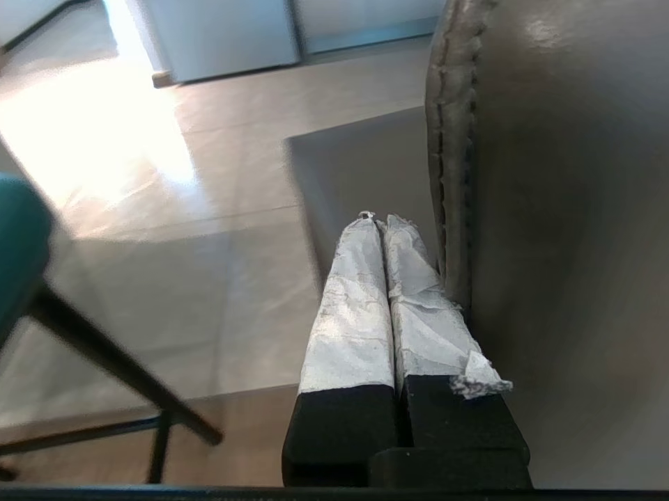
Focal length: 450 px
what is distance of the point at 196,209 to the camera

1491 mm.

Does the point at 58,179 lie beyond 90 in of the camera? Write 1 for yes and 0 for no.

0

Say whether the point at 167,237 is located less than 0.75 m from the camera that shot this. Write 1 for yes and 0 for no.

0

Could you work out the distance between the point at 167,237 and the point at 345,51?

1505 mm.

